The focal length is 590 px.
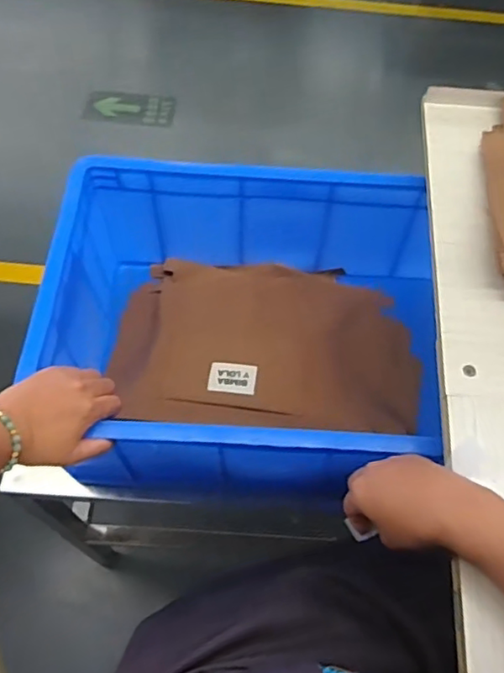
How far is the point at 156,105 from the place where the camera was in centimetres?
190.4

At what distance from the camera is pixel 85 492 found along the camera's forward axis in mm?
759

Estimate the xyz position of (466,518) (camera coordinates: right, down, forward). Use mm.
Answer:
(156, 132, 421)

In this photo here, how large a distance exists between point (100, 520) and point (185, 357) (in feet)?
1.401

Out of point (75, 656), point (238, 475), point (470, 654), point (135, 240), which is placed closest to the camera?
point (470, 654)

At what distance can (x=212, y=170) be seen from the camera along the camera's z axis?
0.724 metres

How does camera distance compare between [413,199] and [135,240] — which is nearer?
[413,199]

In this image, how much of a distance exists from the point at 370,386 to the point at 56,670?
0.886 m

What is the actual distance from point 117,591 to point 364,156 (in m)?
1.705

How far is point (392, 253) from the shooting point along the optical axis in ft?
2.752

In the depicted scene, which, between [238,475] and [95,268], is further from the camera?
[95,268]

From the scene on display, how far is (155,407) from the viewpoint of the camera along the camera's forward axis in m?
0.710

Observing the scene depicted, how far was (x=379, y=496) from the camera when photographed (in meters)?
0.475

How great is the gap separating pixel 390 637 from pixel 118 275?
23.48 inches

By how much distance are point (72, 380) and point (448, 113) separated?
0.529 meters

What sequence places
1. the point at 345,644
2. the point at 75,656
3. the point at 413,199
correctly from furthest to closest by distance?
the point at 75,656 → the point at 413,199 → the point at 345,644

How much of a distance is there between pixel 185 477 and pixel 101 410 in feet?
0.619

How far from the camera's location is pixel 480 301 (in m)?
0.574

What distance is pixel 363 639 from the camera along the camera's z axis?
55.2 cm

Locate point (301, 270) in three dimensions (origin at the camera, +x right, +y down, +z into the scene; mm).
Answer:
(74, -97, 871)

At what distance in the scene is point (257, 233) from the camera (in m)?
0.815

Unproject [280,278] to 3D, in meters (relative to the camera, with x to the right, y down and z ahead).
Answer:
(0.042, -0.084, 0.856)

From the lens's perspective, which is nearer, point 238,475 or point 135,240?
point 238,475
